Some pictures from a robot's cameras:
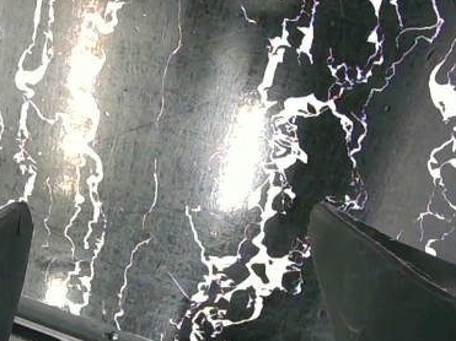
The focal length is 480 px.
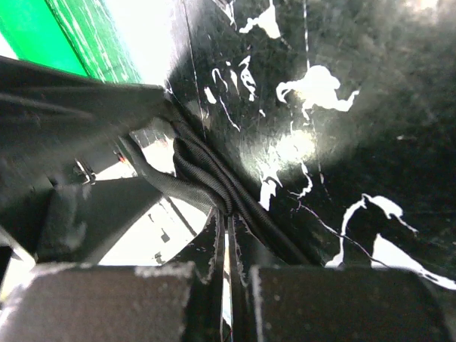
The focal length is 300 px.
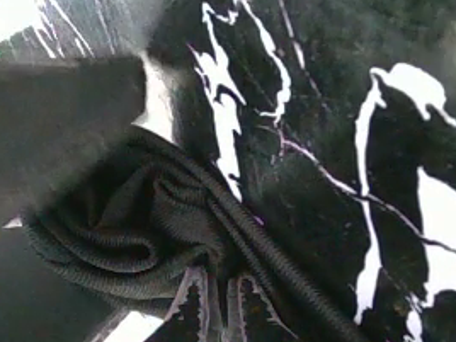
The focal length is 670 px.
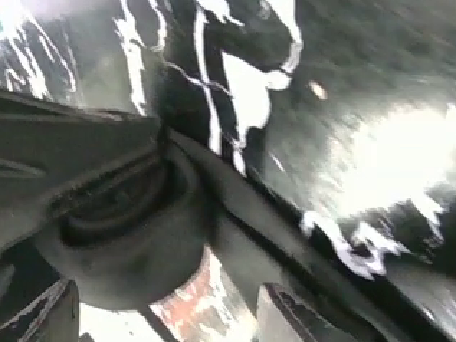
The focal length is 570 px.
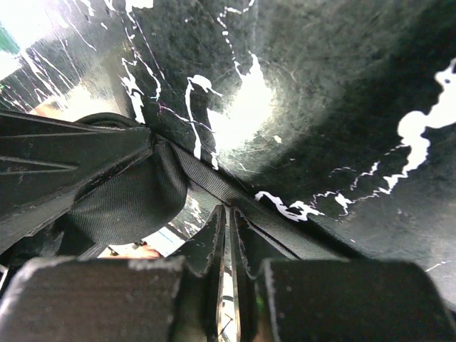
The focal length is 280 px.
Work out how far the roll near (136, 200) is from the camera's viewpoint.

13.3cm.

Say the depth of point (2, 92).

35.2cm.

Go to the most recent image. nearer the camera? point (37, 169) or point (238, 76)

Point (238, 76).

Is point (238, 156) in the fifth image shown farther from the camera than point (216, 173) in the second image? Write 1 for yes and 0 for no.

0

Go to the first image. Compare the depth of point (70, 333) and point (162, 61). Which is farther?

Point (70, 333).

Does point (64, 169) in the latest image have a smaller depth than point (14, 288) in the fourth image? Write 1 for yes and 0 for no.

1

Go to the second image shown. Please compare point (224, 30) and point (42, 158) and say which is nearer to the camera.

Point (224, 30).

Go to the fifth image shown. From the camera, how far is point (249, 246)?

9.0cm.

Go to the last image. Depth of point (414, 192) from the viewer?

6.7cm.

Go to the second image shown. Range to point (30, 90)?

12.6cm.

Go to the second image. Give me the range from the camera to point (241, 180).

13.1cm.

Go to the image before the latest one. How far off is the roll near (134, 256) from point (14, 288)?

5.0cm.

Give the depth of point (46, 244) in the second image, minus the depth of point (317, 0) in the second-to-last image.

6.9cm.

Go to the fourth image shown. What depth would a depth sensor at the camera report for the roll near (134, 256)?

16.1cm.

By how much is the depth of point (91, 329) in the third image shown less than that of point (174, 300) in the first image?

19.6cm.

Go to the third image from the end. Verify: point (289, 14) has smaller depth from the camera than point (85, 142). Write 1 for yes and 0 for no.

1

